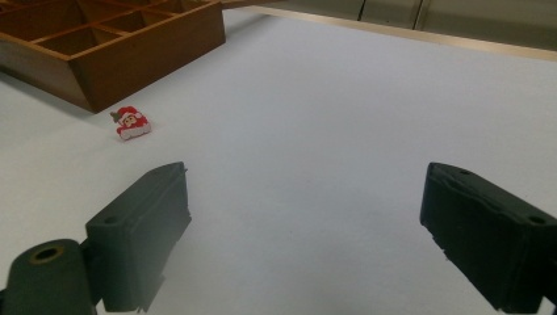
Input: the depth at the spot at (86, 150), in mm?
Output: 221 millimeters
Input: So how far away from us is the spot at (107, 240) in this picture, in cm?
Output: 6.2 centimeters
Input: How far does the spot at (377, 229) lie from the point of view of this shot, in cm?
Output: 16.4 centimeters
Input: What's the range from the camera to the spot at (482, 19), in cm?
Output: 121.0 centimeters
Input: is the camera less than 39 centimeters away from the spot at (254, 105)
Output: yes
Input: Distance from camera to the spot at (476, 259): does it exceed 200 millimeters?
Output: no
